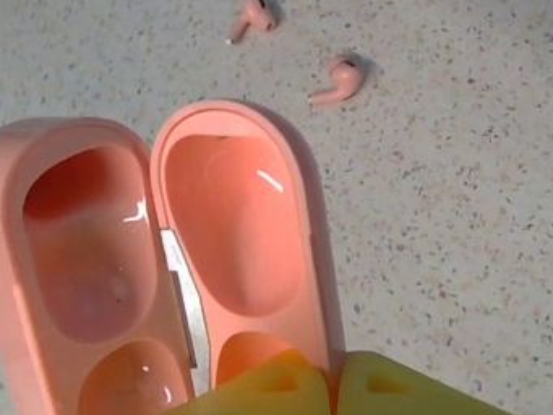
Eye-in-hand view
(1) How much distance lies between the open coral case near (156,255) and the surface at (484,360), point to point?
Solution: 22.0 cm
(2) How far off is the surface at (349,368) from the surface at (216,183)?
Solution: 3.0 cm
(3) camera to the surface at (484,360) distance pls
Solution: 28.0 cm
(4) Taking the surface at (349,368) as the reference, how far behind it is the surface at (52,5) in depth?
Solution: 32.7 cm
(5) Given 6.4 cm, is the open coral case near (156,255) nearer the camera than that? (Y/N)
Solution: N
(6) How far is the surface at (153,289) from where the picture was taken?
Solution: 9.9 cm
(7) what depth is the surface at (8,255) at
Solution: 8.6 cm
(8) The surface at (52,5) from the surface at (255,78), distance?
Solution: 15.9 cm
